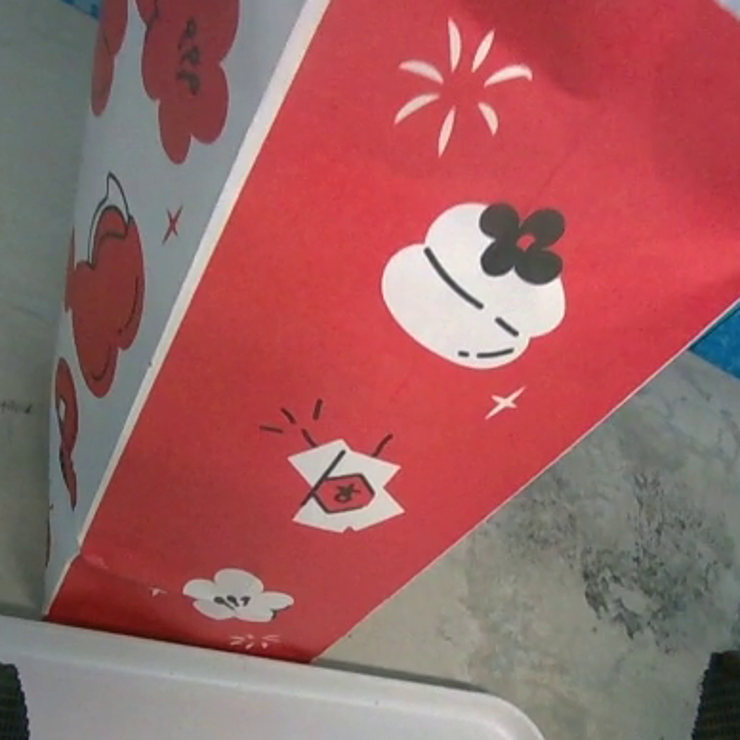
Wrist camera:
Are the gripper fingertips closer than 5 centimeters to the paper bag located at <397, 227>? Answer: No.
